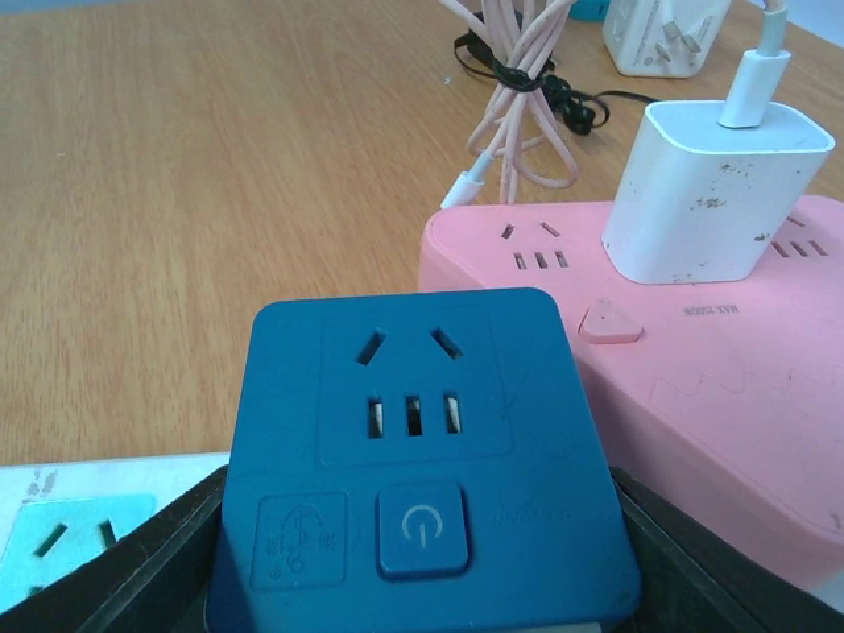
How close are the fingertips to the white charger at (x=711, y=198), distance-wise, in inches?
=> 3.8 inches
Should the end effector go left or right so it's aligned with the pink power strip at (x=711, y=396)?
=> right
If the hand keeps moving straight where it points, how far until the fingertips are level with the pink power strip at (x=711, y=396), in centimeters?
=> 3.0 centimeters
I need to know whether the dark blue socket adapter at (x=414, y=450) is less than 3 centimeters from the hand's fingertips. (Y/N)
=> Y
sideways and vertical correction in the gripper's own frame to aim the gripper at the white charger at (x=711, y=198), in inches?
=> right: 2.7 inches and up: 1.7 inches
